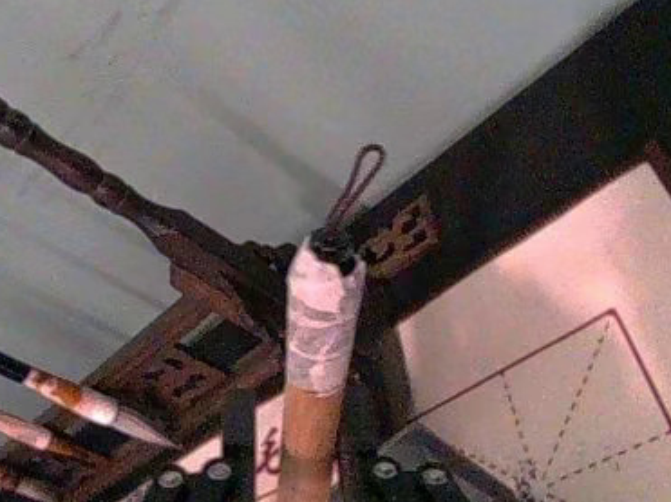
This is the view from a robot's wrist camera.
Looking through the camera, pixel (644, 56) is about 0.330 m away.
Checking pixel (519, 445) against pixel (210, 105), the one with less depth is pixel (519, 445).
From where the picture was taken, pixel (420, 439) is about 0.235 m away.
